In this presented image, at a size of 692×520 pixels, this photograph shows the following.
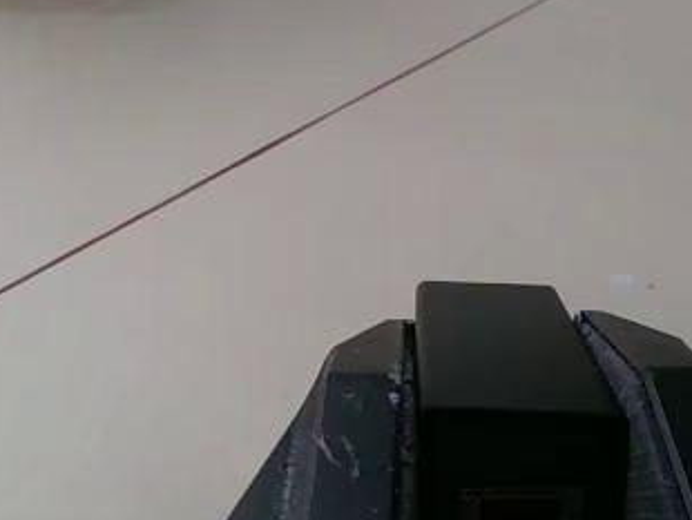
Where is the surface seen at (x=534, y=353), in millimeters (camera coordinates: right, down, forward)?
(17, 9, 79)

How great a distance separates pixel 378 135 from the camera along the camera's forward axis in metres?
0.244

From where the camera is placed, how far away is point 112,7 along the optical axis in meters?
0.312

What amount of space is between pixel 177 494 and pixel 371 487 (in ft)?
0.282

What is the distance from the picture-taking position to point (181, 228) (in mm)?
206

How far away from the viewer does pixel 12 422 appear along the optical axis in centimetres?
15.6

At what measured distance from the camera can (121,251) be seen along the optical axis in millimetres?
198

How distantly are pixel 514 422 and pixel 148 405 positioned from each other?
103 mm

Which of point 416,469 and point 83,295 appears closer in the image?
point 416,469

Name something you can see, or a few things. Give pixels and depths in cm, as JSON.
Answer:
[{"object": "small matte-black square box", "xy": [507, 487], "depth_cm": 7.0}]

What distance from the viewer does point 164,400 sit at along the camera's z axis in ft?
0.523

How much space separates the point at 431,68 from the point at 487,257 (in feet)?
0.348

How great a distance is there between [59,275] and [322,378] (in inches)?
5.14

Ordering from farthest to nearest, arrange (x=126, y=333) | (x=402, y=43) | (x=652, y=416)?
(x=402, y=43) → (x=126, y=333) → (x=652, y=416)

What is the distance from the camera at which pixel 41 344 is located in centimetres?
17.3

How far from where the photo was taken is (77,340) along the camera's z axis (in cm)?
17.4

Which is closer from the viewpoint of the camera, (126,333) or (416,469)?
(416,469)

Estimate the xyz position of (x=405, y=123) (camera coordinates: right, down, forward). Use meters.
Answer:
(0.017, -0.038, 0.250)
